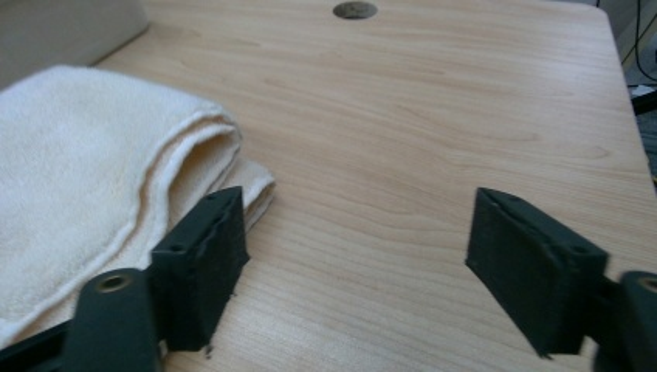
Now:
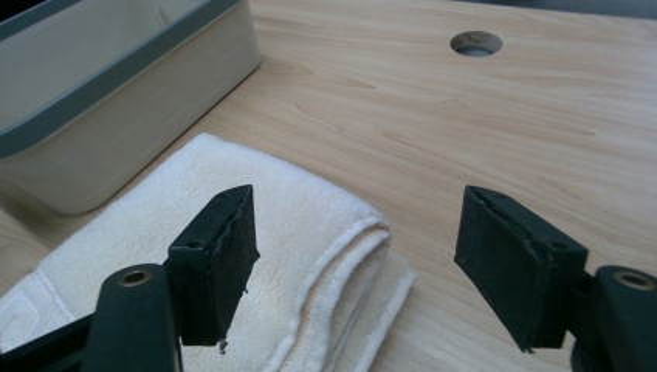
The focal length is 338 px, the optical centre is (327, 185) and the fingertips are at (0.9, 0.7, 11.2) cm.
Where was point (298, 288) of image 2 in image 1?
[137, 174]
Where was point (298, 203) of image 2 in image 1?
[146, 106]
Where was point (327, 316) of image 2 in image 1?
[164, 193]
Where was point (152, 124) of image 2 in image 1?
[9, 71]
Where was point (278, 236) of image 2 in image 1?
[125, 138]
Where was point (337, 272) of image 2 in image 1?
[174, 153]
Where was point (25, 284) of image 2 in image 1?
out of view
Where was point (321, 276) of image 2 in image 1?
[159, 158]
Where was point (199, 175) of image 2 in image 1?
[45, 94]
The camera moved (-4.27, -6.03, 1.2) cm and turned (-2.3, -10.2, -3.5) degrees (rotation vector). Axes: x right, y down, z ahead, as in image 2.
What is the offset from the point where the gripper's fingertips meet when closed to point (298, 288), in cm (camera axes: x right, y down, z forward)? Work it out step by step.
Same point in image 1: (137, 174)
Lens distortion: small
Corrected for the turn = (137, 174) rotated by (2.3, 10.2, 3.5) degrees = (211, 153)
Disparity in y = 153 - 288 = -135 px
Pixels from centre = 153 - 185 = -32 px
Depth = (focal length * move down - pixels from centre * move ahead) / disparity = (338 * (-6.03) - (-32) * 1.2) / (-135) = (-2038.14 - (-38.4)) / (-135) = -1999.74 / (-135) = 14.8 cm
Right of the camera = (x - centre x) * depth / focal length = (298 - 327) * 14.8 / 338 = -1.3 cm
Down from the camera = (y - centre y) * depth / focal length = (288 - 185) * 14.8 / 338 = 4.5 cm
Offset = (right, down, depth) - fingertips = (-1.3, 4.5, 14.8) - (0.9, 0.7, 11.2) = (-2.2, 3.8, 3.6) cm
Between the fingers? no
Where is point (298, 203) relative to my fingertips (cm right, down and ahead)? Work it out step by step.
Same point in image 1: (146, 106)
Lens distortion: small
Corrected for the turn = (146, 106) rotated by (2.3, 10.2, 3.5) degrees = (221, 89)
Disparity in y = 89 - 203 = -114 px
Pixels from centre = 89 - 185 = -96 px
Depth = (focal length * move down - pixels from centre * move ahead) / disparity = (338 * (-6.03) - (-96) * 1.2) / (-114) = (-2038.14 - (-115.2)) / (-114) = -1922.94 / (-114) = 16.9 cm
Right of the camera = (x - centre x) * depth / focal length = (298 - 327) * 16.9 / 338 = -1.4 cm
Down from the camera = (y - centre y) * depth / focal length = (203 - 185) * 16.9 / 338 = 0.9 cm
Offset = (right, down, depth) - fingertips = (-1.4, 0.9, 16.9) - (0.9, 0.7, 11.2) = (-2.3, 0.2, 5.7) cm
Between the fingers? no
